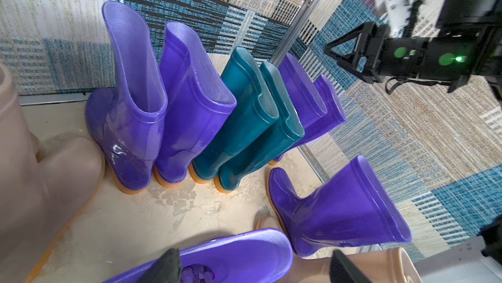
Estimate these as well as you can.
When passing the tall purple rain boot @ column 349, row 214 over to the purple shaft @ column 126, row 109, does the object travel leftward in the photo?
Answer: yes
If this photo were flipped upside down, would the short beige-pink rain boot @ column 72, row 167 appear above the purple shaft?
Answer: yes
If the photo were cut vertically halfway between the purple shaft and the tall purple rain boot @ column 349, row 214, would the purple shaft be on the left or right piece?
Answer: left
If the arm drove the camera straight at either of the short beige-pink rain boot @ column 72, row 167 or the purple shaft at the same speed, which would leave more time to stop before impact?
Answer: the short beige-pink rain boot
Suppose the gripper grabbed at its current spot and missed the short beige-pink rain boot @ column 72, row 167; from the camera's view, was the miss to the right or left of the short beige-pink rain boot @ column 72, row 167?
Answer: right
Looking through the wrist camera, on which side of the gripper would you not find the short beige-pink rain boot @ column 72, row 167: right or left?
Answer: right
